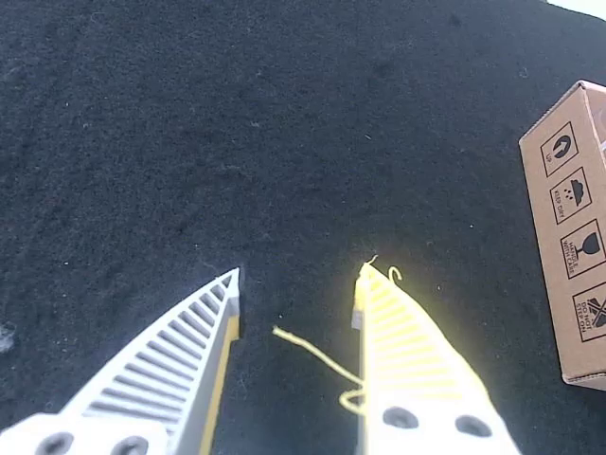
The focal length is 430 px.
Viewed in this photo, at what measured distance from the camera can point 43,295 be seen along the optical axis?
0.173 metres

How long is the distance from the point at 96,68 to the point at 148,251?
115 millimetres

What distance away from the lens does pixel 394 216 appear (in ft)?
0.763

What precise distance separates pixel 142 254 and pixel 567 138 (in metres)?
0.227

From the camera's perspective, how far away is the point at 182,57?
25.6 cm

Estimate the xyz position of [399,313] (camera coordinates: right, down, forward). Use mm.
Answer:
(27, 23, 111)

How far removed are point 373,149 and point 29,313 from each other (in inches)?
7.43

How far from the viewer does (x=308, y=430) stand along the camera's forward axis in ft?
0.567

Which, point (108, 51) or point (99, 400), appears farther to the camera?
point (108, 51)

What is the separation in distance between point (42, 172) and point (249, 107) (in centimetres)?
11.1

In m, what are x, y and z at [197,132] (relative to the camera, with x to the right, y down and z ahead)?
(-0.051, -0.048, 0.231)

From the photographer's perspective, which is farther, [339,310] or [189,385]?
[339,310]

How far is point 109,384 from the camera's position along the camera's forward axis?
8.6 centimetres

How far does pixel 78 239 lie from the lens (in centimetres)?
18.8

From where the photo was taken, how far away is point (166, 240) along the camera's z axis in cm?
19.7

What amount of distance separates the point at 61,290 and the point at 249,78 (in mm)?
157

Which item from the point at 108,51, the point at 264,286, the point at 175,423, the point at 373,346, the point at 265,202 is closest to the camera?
the point at 175,423

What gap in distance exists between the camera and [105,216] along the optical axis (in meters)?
0.196

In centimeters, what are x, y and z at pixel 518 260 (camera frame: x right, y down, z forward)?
(12.3, 2.1, 23.6)

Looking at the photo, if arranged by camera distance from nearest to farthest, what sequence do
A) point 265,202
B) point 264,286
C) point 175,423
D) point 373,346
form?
point 175,423 → point 373,346 → point 264,286 → point 265,202

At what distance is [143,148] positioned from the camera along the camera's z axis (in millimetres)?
218

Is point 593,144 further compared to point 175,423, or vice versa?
point 593,144

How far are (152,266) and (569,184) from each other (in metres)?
0.214
